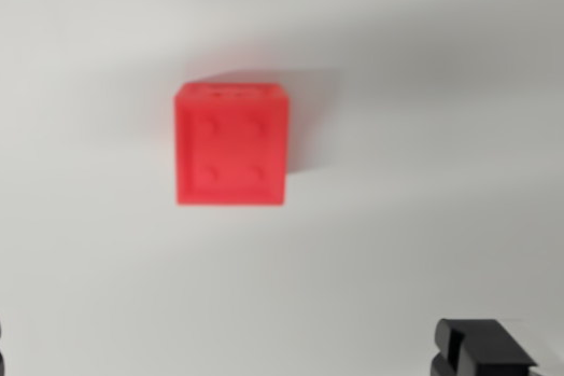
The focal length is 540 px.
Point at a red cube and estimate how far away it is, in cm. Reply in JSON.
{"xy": [233, 125], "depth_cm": 25.7}
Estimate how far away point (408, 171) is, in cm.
31.5
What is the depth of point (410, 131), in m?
0.308
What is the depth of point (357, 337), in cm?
34.7
